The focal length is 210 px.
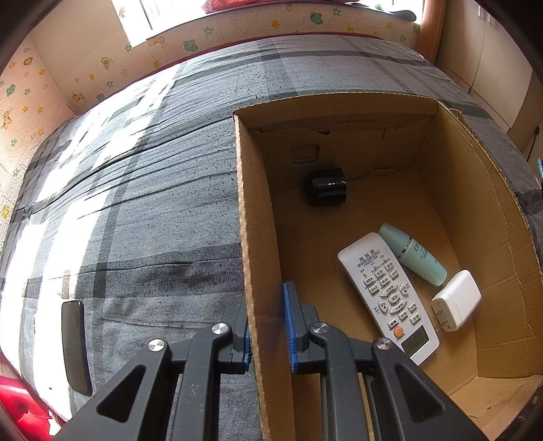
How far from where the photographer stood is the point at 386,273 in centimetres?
15.7

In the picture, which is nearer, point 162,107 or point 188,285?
point 188,285

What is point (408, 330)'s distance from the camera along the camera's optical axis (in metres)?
0.136

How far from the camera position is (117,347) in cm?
18.0

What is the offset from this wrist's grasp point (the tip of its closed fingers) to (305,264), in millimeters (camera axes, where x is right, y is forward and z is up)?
(36, 67, 7)

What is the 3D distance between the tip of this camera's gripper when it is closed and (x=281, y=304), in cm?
1.7

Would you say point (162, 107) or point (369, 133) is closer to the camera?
point (369, 133)

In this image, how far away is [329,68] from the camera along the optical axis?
38.8 centimetres

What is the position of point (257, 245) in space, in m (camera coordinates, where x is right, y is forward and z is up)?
(-0.005, 0.107, -0.005)

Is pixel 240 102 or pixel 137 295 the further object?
pixel 240 102

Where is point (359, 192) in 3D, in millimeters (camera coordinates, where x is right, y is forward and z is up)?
(105, 222, 49)

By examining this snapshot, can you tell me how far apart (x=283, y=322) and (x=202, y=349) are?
0.187 ft

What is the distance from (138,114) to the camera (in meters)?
0.431

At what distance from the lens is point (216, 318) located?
7.34 inches

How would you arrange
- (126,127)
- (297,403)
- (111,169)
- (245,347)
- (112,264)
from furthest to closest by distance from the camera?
(126,127)
(111,169)
(112,264)
(297,403)
(245,347)

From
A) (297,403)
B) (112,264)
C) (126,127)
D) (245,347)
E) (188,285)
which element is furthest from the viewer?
(126,127)

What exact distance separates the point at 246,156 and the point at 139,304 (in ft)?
0.667

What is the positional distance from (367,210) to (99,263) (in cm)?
37.0

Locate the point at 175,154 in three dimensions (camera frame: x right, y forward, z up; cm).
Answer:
(-15.6, 31.1, 13.5)

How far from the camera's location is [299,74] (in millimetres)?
378

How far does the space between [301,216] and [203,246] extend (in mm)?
112

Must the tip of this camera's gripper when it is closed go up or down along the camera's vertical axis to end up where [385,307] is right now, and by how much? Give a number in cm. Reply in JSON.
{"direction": "down", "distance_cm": 2.5}

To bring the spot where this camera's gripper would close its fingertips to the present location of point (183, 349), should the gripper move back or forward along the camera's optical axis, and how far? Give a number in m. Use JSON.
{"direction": "back", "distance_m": 0.061}

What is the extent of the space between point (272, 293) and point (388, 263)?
114 mm

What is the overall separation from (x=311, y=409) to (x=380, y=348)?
0.136 metres

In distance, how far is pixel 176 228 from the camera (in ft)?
0.792

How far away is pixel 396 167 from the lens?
0.719 feet
